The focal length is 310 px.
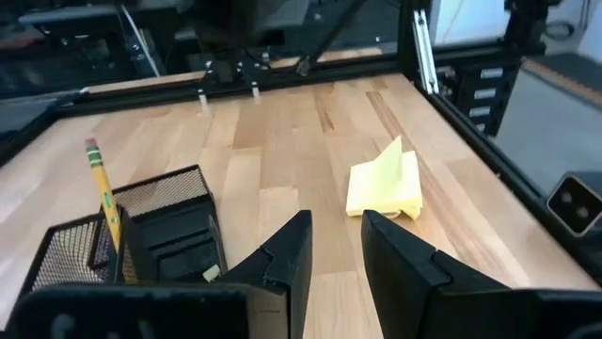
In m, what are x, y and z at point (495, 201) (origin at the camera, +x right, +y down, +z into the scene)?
(0.210, 0.031, 0.331)

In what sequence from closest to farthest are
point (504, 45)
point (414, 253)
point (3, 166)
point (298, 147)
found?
point (414, 253), point (298, 147), point (3, 166), point (504, 45)

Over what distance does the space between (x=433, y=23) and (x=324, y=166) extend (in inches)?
16.05

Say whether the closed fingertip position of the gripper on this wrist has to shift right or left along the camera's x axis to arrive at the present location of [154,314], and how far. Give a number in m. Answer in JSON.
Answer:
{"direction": "left", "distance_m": 0.027}

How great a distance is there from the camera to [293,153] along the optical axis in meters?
0.443

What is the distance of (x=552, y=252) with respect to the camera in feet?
0.905

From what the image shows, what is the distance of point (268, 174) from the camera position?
1.345 ft

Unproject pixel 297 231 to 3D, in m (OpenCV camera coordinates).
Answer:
(-0.002, 0.016, 0.086)

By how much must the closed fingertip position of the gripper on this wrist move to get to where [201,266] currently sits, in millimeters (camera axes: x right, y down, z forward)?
(-105, 68, 172)

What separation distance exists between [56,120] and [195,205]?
1.627 ft

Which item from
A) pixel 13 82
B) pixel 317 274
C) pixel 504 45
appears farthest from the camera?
pixel 13 82

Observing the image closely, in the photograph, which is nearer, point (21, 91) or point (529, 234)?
point (529, 234)

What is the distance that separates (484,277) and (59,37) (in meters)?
1.231

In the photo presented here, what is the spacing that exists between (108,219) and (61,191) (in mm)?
294

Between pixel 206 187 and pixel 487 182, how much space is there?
0.330 m

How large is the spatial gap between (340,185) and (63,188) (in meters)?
0.395

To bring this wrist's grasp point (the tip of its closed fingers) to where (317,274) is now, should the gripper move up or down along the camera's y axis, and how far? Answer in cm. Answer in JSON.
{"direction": "down", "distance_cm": 7.5}

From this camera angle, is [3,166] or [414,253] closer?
[414,253]

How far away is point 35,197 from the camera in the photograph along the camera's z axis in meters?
0.423

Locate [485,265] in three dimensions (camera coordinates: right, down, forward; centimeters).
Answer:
(16.5, 8.3, 27.3)

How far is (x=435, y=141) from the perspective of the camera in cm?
43.1

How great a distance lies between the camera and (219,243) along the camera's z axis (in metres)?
0.296

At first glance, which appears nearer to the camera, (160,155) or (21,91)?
(160,155)

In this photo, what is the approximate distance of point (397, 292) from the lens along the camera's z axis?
7.0cm

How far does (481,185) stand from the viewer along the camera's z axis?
354mm

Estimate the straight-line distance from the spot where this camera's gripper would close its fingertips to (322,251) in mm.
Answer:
202

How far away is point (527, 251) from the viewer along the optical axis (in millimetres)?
279
